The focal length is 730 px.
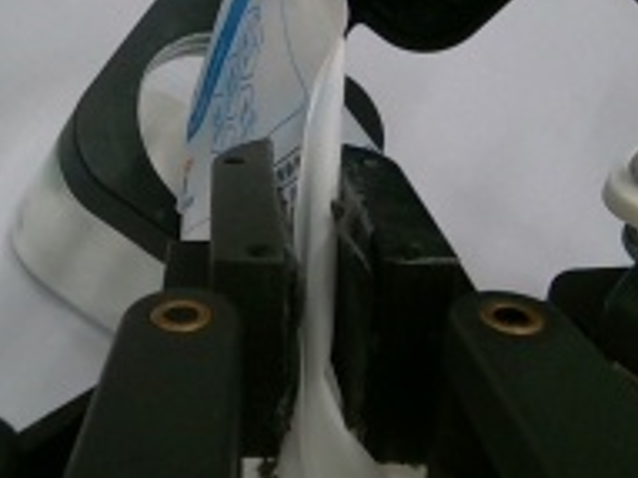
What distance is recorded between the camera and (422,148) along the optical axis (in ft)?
1.088

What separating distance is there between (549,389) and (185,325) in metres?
0.035

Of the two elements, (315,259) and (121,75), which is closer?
(315,259)

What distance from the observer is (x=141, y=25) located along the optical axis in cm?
17.3

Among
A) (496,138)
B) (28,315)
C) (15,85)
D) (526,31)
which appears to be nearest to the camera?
(28,315)

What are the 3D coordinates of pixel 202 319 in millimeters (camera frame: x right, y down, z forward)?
(-12, 8, 75)

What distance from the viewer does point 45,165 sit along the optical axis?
22.5cm

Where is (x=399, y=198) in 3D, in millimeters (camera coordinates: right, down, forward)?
(10, -5, 97)

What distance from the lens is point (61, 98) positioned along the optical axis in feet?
0.799

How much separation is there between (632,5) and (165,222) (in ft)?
1.391

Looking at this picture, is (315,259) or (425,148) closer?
(315,259)

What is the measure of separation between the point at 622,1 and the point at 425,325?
0.457 metres

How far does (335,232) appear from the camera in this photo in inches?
3.80

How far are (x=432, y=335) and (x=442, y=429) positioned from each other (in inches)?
0.41

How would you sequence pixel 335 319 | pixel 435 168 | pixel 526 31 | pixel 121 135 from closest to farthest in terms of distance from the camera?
pixel 335 319 → pixel 121 135 → pixel 435 168 → pixel 526 31

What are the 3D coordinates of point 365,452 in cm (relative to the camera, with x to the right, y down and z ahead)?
(0.5, 2.5, 8.9)

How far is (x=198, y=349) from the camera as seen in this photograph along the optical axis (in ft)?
0.228

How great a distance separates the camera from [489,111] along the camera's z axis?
1.201ft

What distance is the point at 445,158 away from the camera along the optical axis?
338 mm

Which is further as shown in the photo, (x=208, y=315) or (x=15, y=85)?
(x=15, y=85)

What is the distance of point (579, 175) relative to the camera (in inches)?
15.27

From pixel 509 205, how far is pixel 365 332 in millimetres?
279
